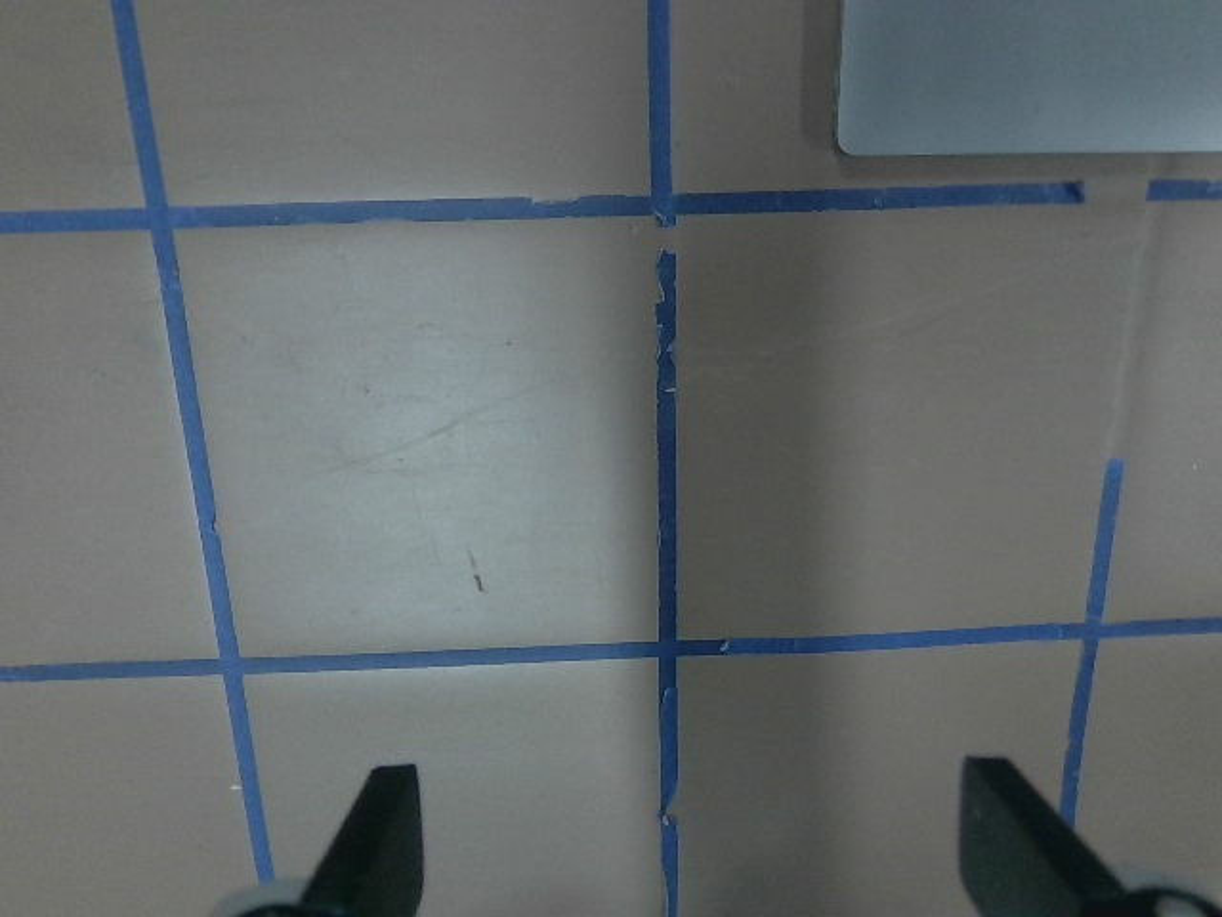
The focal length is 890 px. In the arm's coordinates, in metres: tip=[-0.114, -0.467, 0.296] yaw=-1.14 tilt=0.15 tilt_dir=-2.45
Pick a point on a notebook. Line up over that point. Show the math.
Notebook: pixel (1032, 79)
Spot straight below the gripper: (620, 424)
Offset right in the image: about 0.193 m
Offset up in the image: about 0.160 m
Image right, in the arm's axes = (cos(yaw), sin(yaw)) = (cos(-1.14), sin(-1.14)) = (0.418, -0.909)
Image up, in the arm's axes = (-sin(yaw), cos(yaw)) = (0.909, 0.418)
Move = offset right * image right + offset up * image up = 0.193 * (0.418, -0.909) + 0.160 * (0.909, 0.418) = (0.226, -0.109) m
Target = tip + move = (-0.114, -0.467) + (0.226, -0.109) = (0.112, -0.576) m
Distance to move = sqrt(0.226^2 + (-0.109)^2) = 0.251 m
Lined up already (within 0.02 m)? 0.251 >= 0.02, so no
